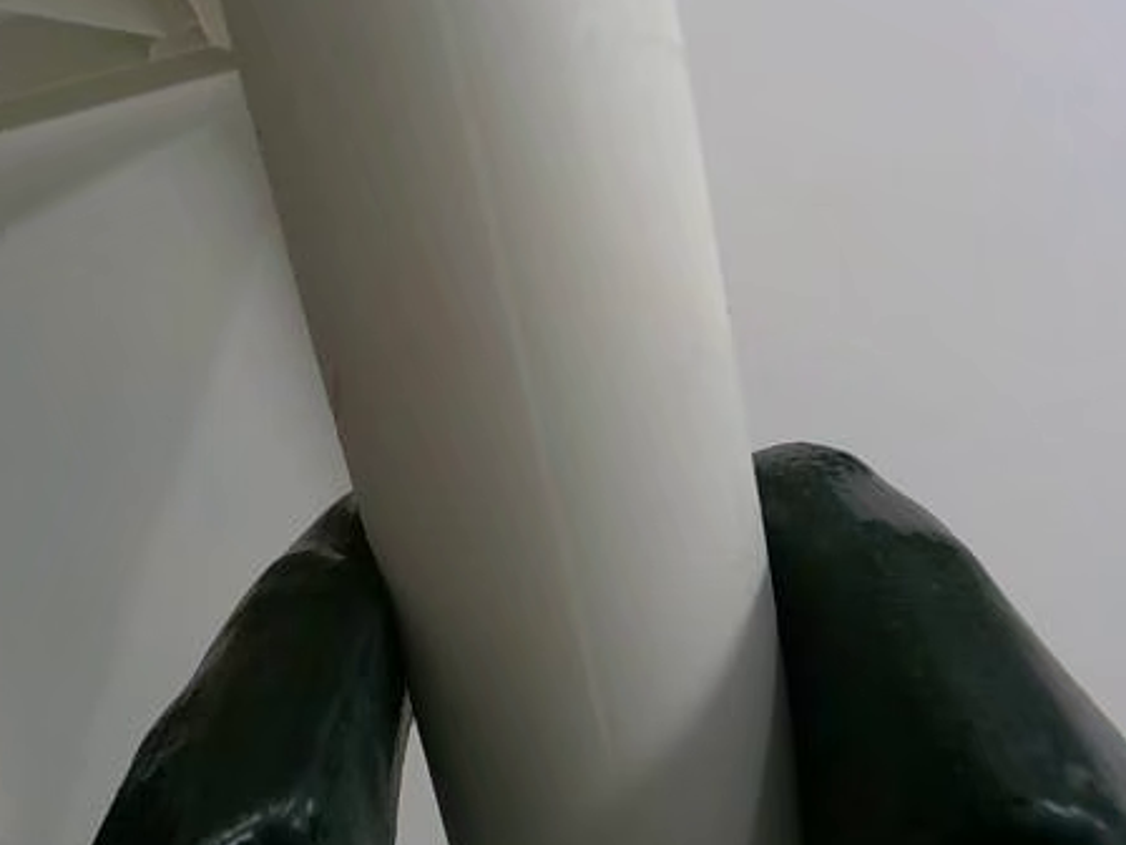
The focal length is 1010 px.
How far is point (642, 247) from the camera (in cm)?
6.8
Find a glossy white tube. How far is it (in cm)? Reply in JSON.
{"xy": [448, 1], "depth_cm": 6.3}
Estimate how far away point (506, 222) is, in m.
0.07
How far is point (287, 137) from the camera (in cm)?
6.9
